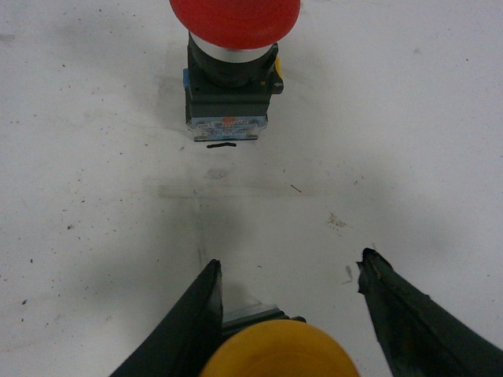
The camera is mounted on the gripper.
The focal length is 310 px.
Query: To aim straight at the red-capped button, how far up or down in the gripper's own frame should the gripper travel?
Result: 67 millimeters up
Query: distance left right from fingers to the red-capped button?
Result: 14 millimeters to the left
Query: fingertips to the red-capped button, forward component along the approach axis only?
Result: roughly 25 millimeters
